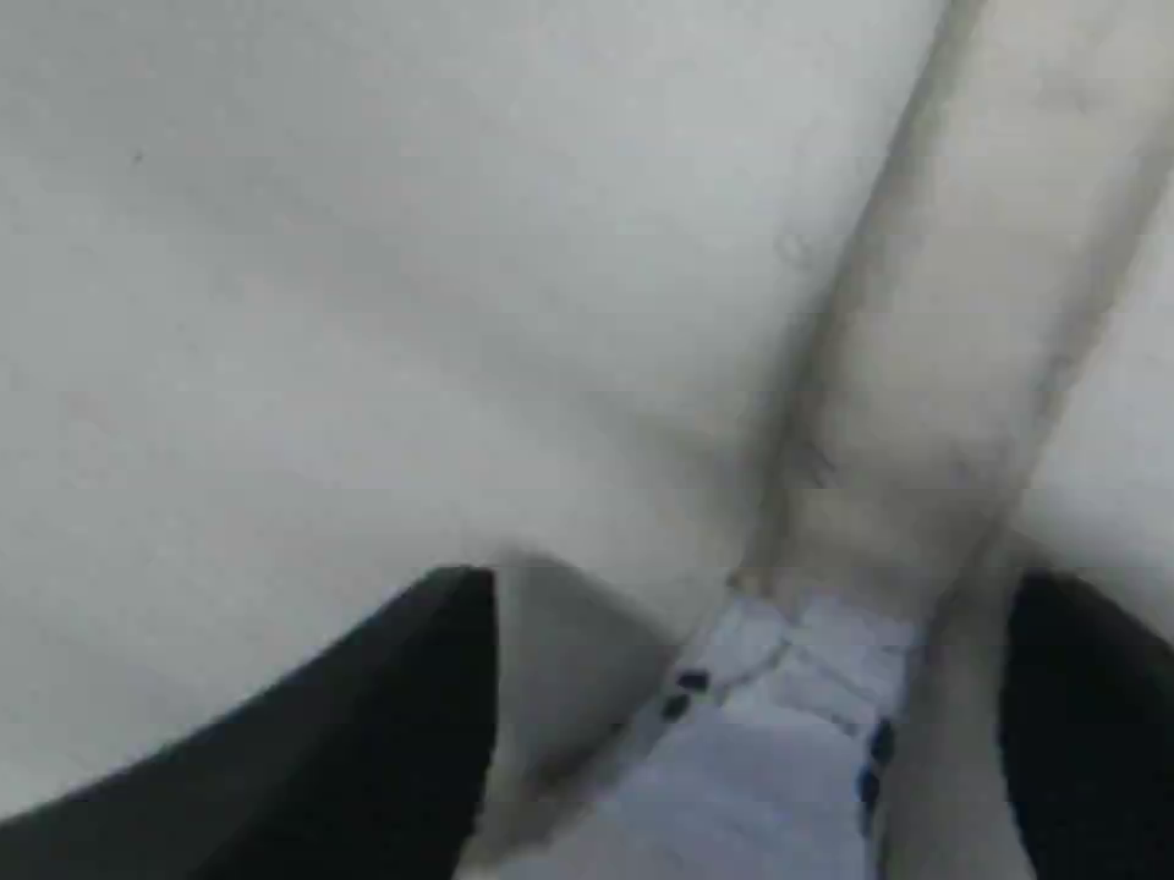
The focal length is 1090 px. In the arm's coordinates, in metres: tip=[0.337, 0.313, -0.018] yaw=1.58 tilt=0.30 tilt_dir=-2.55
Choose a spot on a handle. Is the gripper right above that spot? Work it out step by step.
Handle: pixel (966, 307)
Going straight down, the gripper lands at: (754, 652)
Error right in the picture ≈ 0.020 m
Error up in the picture ≈ 0.039 m
Picture right, in the arm's axes = (cos(yaw), sin(yaw)) = (cos(1.58), sin(1.58)) = (-0.009, 1.000)
Picture up, in the arm's axes = (-sin(yaw), cos(yaw)) = (-1.000, -0.009)
Move = error right * picture right + error up * picture up = 0.020 * (-0.009, 1.000) + 0.039 * (-1.000, -0.009) = (-0.039, 0.020) m
New position = tip + move = (0.337, 0.313) + (-0.039, 0.020) = (0.298, 0.333) m
Length of the move = sqrt((-0.039)^2 + 0.020^2) = 0.044 m
Lined up (within 0.02 m)? 0.044 >= 0.02, so no
